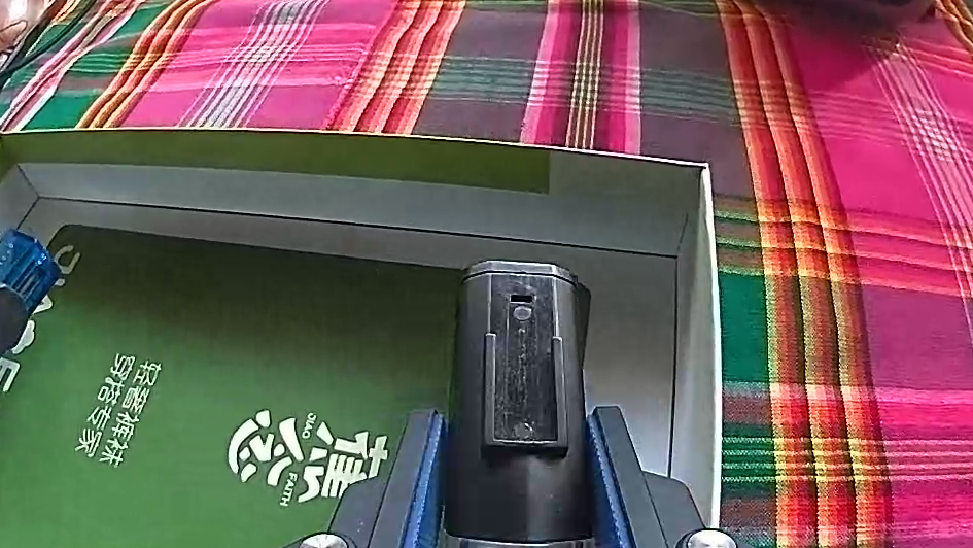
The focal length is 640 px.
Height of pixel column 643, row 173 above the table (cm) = 3.3
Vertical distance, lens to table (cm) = 13.7
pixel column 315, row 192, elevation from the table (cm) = 1.6
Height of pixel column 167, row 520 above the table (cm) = 0.0
